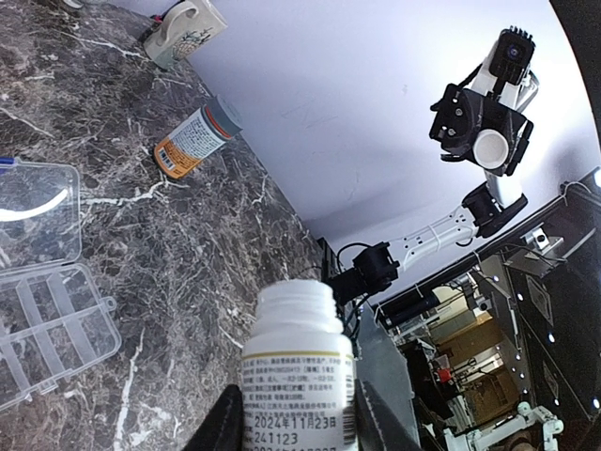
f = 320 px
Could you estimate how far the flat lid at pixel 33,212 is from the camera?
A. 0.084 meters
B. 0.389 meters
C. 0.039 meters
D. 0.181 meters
D
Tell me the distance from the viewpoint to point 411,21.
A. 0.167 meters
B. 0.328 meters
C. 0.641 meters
C
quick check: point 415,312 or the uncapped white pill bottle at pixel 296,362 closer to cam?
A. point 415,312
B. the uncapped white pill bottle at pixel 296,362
B
